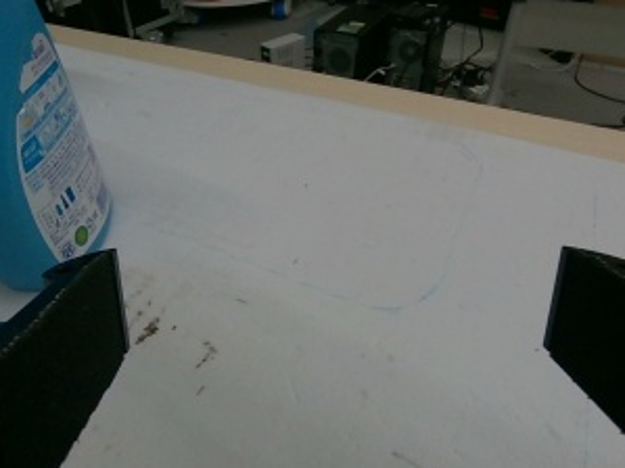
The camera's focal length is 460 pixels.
[request] Out of the surface at [431, 132] and the surface at [460, 349], which one is the farther away? Reply in plain English.
[reply] As for the surface at [431, 132] and the surface at [460, 349], the farther away is the surface at [431, 132].
[request] How far is the surface at [485, 30] from where the picture was taken? Reply in plain English.
[reply] The surface at [485, 30] lies at roughly 229.8 cm from the camera.
[request] At what distance from the camera does the surface at [339, 17] appear? Reply in plain English.
[reply] From the viewpoint of this photo, the surface at [339, 17] is 157.4 cm away.
[request] how far away is the surface at [322, 326] from the camera in this shot
Reply in plain English.
[reply] The surface at [322, 326] lies at roughly 22.2 cm from the camera.
[request] What's the depth to the surface at [90, 460]? Reply in plain English.
[reply] Along the camera's viewing axis, the surface at [90, 460] is 17.2 cm out.
[request] Find the distance between the surface at [268, 30] and the camera. Reply in plain English.
[reply] The camera depth at the surface at [268, 30] is 249.3 cm.
[request] Distance from the surface at [460, 349] to the surface at [485, 30]? Reply in plain English.
[reply] Straight-line distance, the surface at [485, 30] to the surface at [460, 349]: 246.8 cm.
